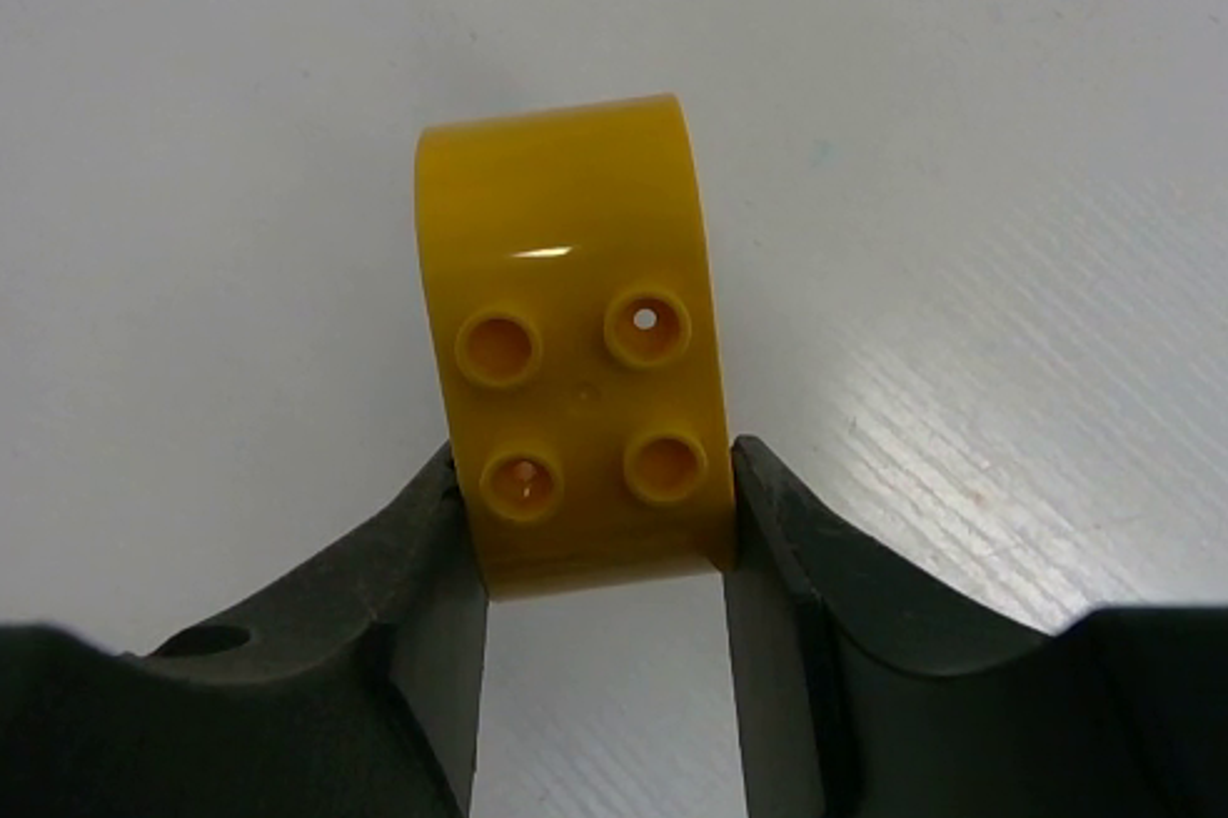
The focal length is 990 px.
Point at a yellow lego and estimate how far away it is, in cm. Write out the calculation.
Pixel: (555, 220)
Opposite edges: (544, 113), (605, 581)
Apparent span = √((605 - 544)² + (581 - 113)²) = 472 px
Actual span ≈ 5.8 cm
Distance from the camera = focal length × actual span / apparent span = 990 × 5.8 / 472 = 12.2 cm
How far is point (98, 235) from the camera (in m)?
0.281
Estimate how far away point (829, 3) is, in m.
0.255
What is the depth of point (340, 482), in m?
0.262
